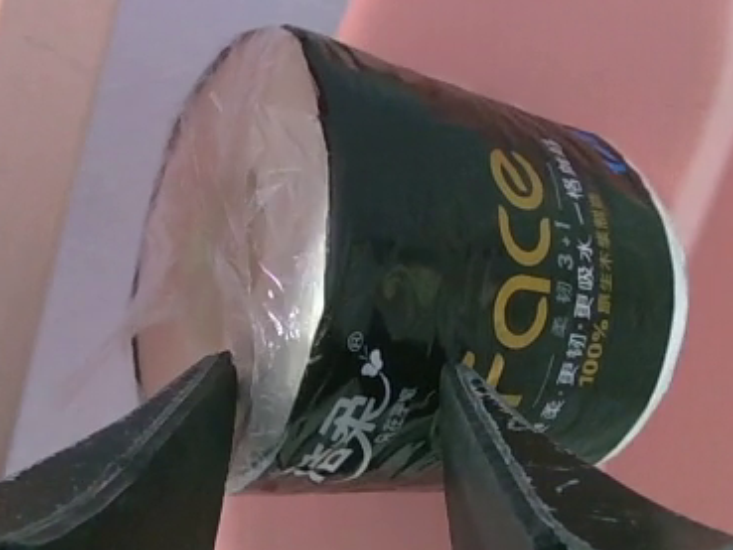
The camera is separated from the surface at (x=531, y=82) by 245 mm.
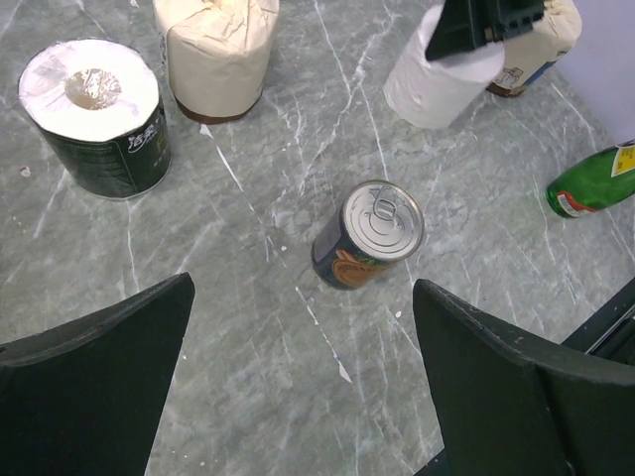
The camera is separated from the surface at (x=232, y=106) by 423 mm.
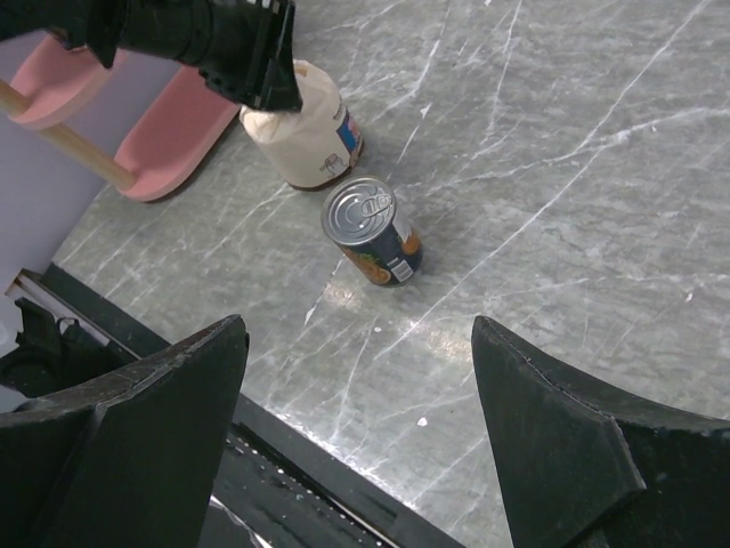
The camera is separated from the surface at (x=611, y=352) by 396 mm.
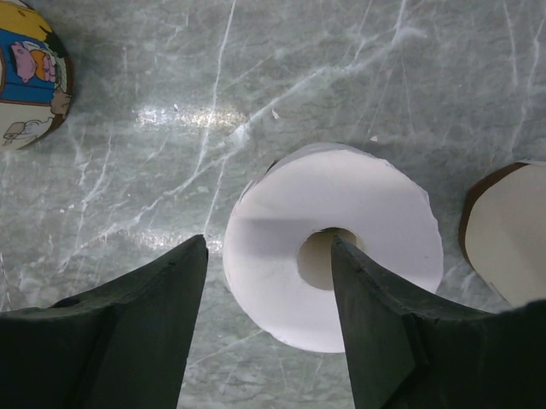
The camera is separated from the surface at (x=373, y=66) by 242 mm.
